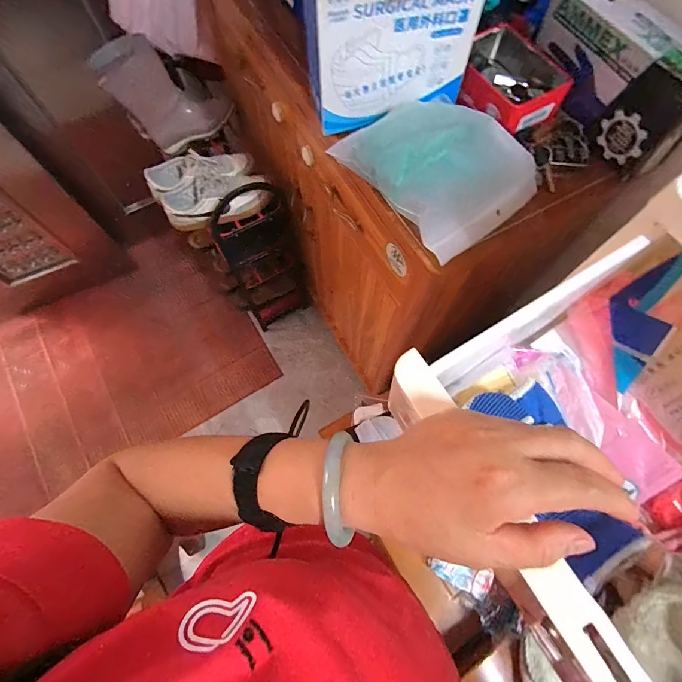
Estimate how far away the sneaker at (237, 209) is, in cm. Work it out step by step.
Opposite edges: (161, 206), (267, 182)
Actual size parallel to the image plane ≈ 27.2 cm
Apparent size = √((267 - 161)² + (206 - 182)²) = 109 px
Focal length ≈ 370 px
Distance from the camera = focal length · actual size / apparent size = 370 · 27.2 / 109 = 92.3 cm
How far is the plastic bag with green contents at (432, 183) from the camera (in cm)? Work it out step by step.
Opposite edges: (388, 113), (501, 225)
Actual size parallel to the image plane ≈ 19.5 cm
Apparent size = √((501 - 388)² + (225 - 113)²) = 159 px
Distance from the camera = focal length · actual size / apparent size = 370 · 19.5 / 159 = 45.4 cm
